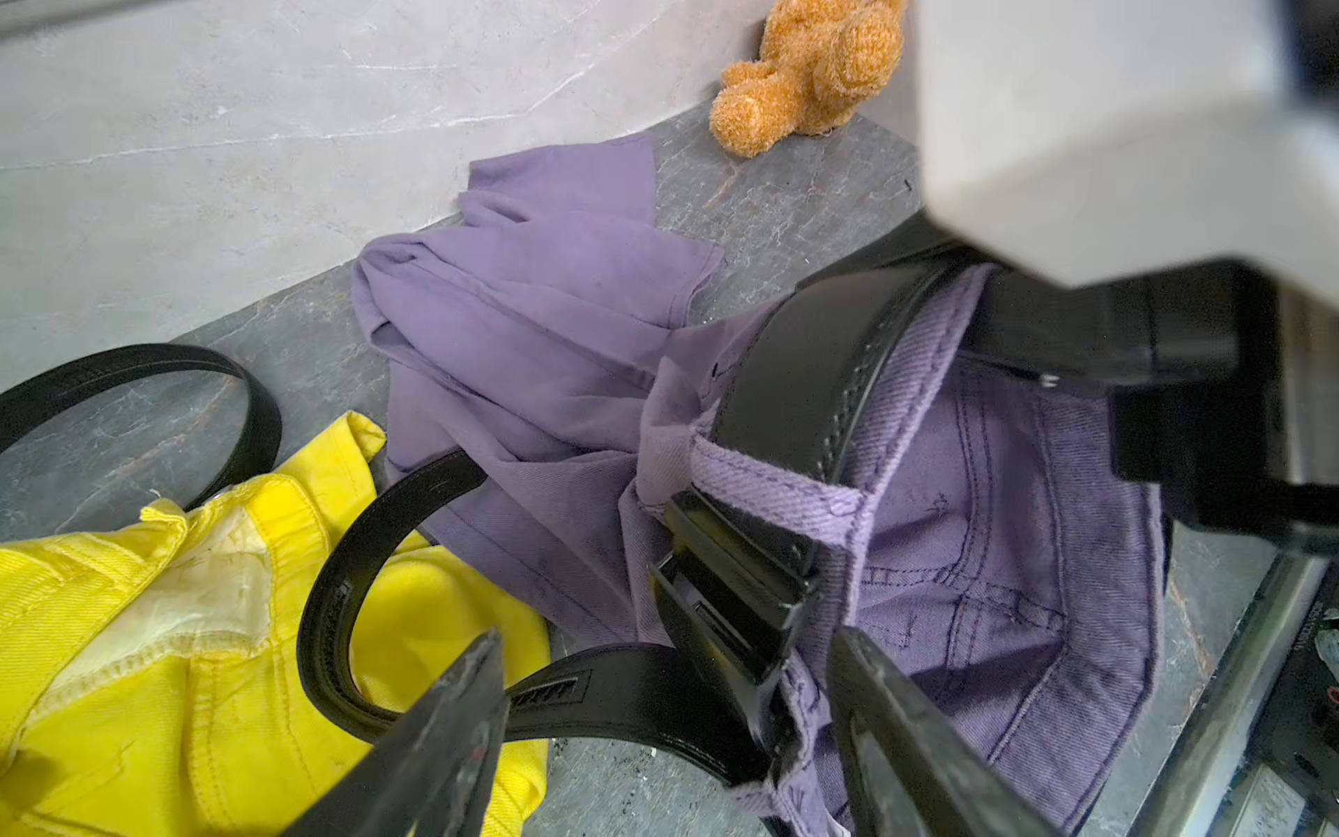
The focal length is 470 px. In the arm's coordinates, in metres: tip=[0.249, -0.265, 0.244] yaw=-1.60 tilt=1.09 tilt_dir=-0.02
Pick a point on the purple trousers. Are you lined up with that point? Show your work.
Purple trousers: pixel (999, 552)
Spot straight below the gripper: (673, 724)
Gap right in the picture ≈ 0.123 m
Gap up in the picture ≈ 0.045 m
Picture right, in the arm's axes = (cos(yaw), sin(yaw)) = (cos(-1.60), sin(-1.60)) = (-0.029, -1.000)
Picture up, in the arm's axes = (-sin(yaw), cos(yaw)) = (1.000, -0.029)
Move = gap right × picture right + gap up × picture up = 0.123 × (-0.029, -1.000) + 0.045 × (1.000, -0.029) = (0.041, -0.124) m
Goal = tip + move = (0.249, -0.265) + (0.041, -0.124) = (0.290, -0.389) m
Length of the move = √(0.041² + (-0.124)²) = 0.131 m
Lined up (within 0.02 m)? 0.131 ≥ 0.02, so no
